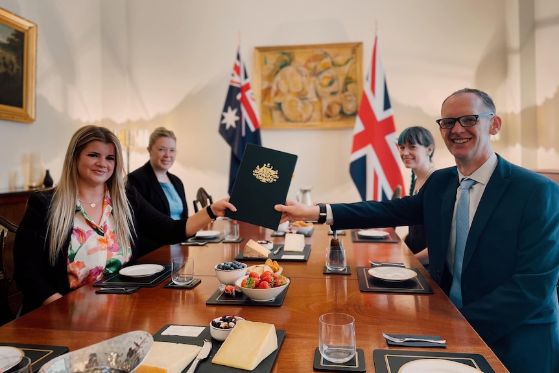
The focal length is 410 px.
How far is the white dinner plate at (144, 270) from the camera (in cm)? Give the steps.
Edge pixels: (118, 273), (164, 267)
Real span ~ 21.6 cm
Span in the image = sqrt((164 - 118)**2 + (273 - 267)**2) = 46 px
Distance = focal length * real span / span in the image = 410 * 21.6 / 46 = 192.5 cm
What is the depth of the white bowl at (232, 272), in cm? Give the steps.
Edge pixels: (214, 269), (247, 269)
Real span ~ 13.3 cm
Span in the image = 247 - 214 = 33 px
Distance = focal length * real span / span in the image = 410 * 13.3 / 33 = 165.2 cm
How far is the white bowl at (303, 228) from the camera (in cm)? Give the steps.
Edge pixels: (290, 228), (313, 228)
Real span ~ 16.9 cm
Span in the image = 313 - 290 = 23 px
Distance = focal length * real span / span in the image = 410 * 16.9 / 23 = 301.3 cm
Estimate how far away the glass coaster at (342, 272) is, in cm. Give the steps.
Edge pixels: (322, 270), (351, 270)
Real span ~ 13.3 cm
Span in the image = 351 - 322 = 29 px
Distance = focal length * real span / span in the image = 410 * 13.3 / 29 = 188.0 cm
